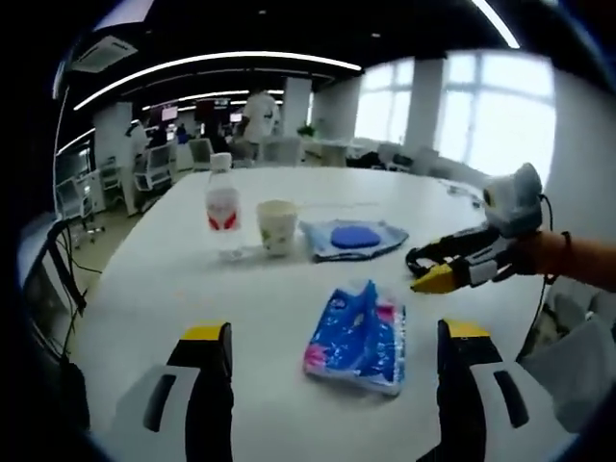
Hey, which is nearer the camera, the blue tissue pack at pixel (357, 337) or the blue pouch at pixel (354, 239)?
=> Closer: the blue tissue pack
What width must the gripper clear to close on the paper cup at pixel (277, 225)? (Unit: centimetres) A rough figure will do.
=> Close to 6 centimeters.
The paper cup at pixel (277, 225), length end to end? (Unit: centimetres) A rough figure will do.
=> I'd say 10 centimeters.
